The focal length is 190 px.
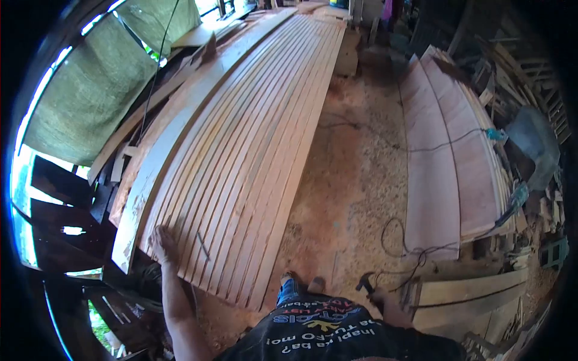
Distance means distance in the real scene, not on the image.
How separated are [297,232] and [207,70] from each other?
1265 millimetres

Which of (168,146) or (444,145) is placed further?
(444,145)

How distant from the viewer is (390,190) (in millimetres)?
1366

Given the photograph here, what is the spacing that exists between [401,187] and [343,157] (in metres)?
0.569

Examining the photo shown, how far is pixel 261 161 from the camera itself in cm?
59.6

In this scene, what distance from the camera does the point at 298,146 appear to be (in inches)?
24.29

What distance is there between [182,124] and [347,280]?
134.0 cm

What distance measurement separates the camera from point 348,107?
180.4 cm

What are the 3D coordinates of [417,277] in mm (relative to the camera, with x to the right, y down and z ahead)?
(966, 721, 1077)

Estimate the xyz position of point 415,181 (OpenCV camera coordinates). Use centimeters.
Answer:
(100.0, -3.6, 129.6)

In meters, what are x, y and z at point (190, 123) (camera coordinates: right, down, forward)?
(-0.439, -0.263, 0.661)

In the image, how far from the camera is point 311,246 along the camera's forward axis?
1.340 m

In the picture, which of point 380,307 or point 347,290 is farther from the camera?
point 347,290

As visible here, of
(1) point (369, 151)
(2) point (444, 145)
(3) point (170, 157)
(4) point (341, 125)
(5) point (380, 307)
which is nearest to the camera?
(5) point (380, 307)

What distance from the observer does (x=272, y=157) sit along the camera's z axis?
0.602 metres

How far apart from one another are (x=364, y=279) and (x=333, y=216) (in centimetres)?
69.5

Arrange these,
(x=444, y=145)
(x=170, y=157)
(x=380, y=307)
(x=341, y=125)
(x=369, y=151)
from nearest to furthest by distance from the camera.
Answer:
(x=380, y=307) < (x=170, y=157) < (x=444, y=145) < (x=369, y=151) < (x=341, y=125)

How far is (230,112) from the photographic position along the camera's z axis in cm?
68.4

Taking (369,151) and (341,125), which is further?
(341,125)

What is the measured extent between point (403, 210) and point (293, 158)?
1160mm

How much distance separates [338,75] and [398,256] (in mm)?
2130

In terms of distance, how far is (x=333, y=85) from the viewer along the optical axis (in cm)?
200.2

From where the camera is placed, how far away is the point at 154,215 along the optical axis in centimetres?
52.2
